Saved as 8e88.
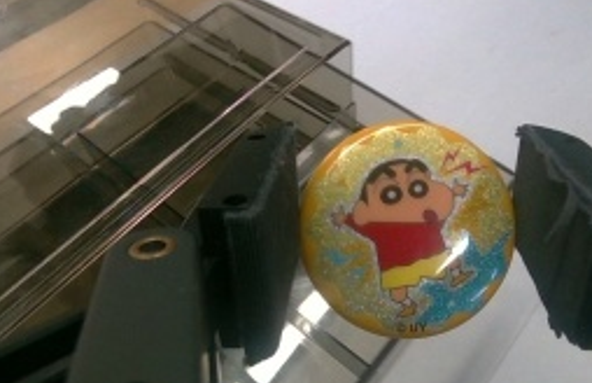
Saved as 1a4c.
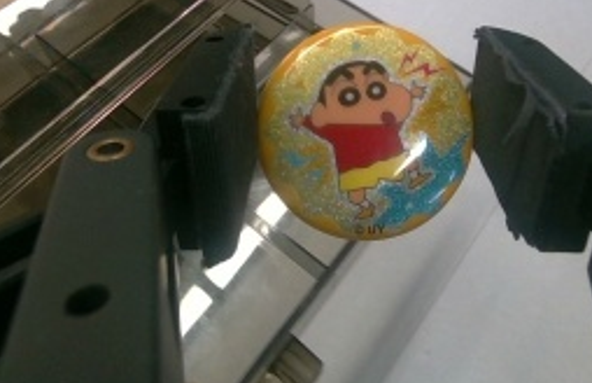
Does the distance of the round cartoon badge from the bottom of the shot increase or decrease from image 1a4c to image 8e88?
decrease
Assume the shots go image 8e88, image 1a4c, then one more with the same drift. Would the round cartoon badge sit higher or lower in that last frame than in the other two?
higher
